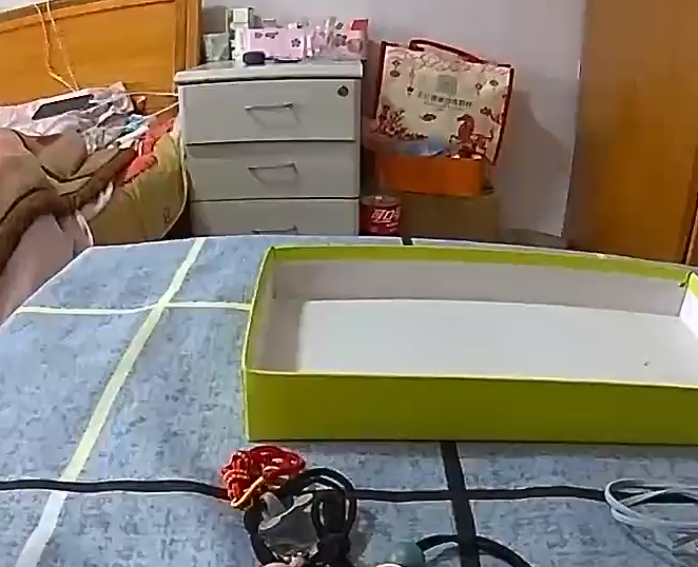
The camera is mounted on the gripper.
What's the camera depth reading for point (110, 276)?
(A) 0.15 metres
(B) 0.09 metres
(C) 0.43 metres
(D) 0.26 metres
(C)
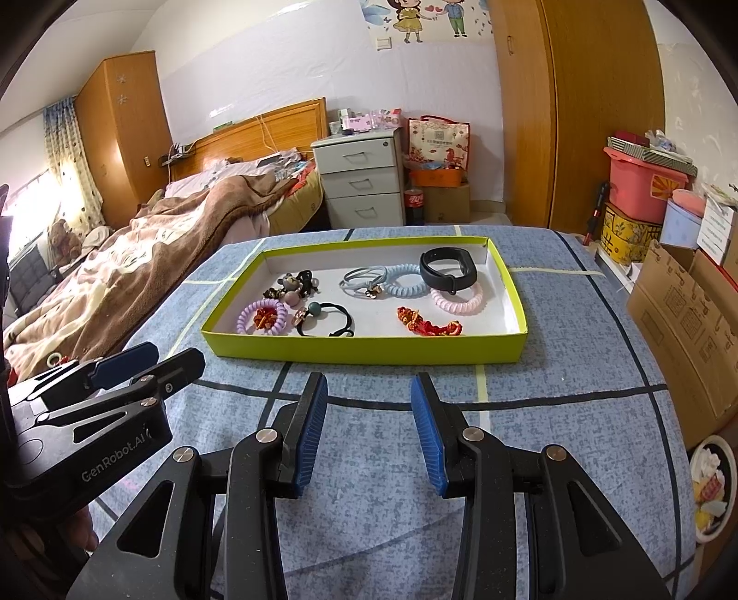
What's the camera depth reading for point (427, 480)?
(A) 0.78 metres
(B) 0.25 metres
(C) 0.14 metres
(D) 0.44 metres
(C)
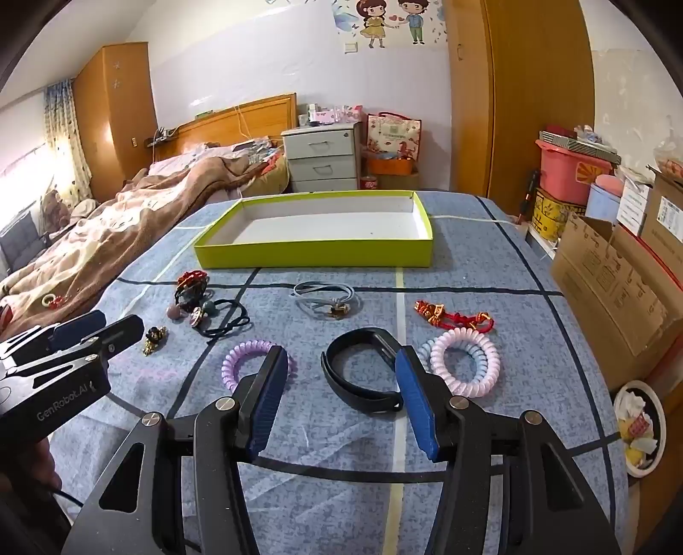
What's the camera depth reading for point (189, 174)?
(A) 2.99 metres
(B) 0.96 metres
(C) 5.27 metres
(D) 1.70 metres
(B)
